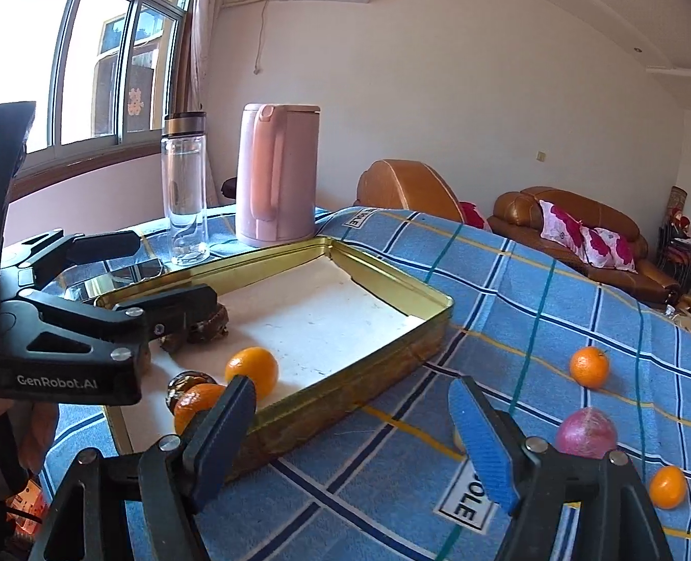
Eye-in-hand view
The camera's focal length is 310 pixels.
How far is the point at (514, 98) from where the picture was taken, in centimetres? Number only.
210.5
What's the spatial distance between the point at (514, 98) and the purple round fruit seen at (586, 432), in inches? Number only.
114.5
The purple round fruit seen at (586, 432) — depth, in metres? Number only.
0.145
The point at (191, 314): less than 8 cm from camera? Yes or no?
No
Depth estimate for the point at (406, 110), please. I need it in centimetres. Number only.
221.8
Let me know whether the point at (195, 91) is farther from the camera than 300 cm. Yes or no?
No
